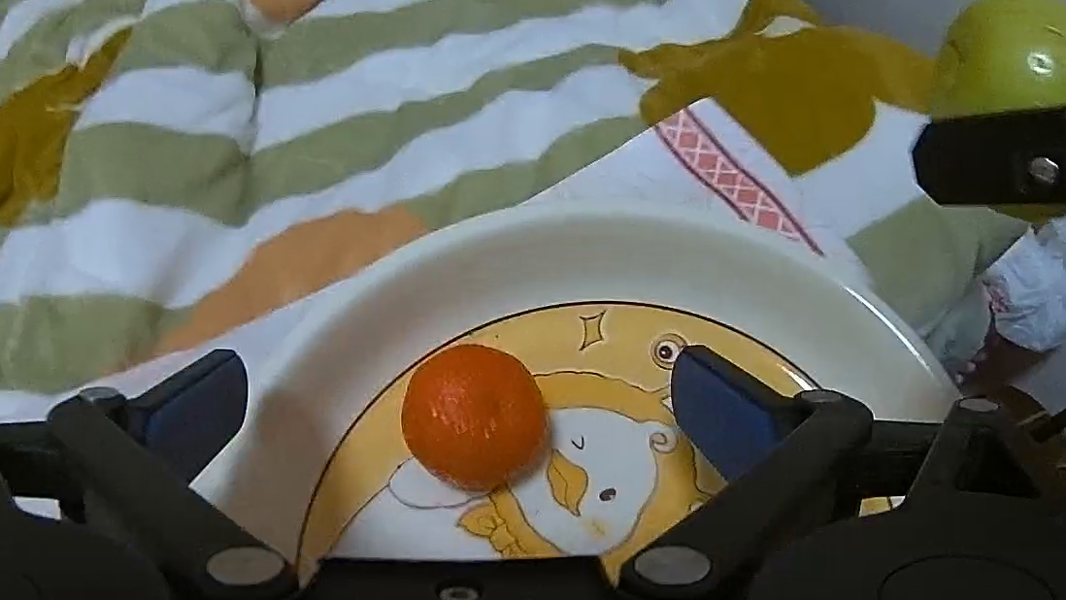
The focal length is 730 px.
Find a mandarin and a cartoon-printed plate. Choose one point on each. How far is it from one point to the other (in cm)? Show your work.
Mandarin: at (476, 413), depth: about 16.7 cm
Cartoon-printed plate: at (652, 253), depth: about 20.5 cm
Difference in the image plane: about 6.2 cm
Depth difference = 20.5 - 16.7 = 3.8 cm
Straight-line distance = sqrt(difference in the image plane^2 + depth difference^2) = sqrt(6.2^2 + 3.8^2) = 7.3 cm
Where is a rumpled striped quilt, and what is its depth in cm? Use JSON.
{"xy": [166, 98], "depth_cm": 50.9}
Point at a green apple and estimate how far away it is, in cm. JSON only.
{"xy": [1024, 50], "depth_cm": 11.7}
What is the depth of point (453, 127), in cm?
49.9
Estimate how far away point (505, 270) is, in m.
0.20
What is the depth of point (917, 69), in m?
0.40
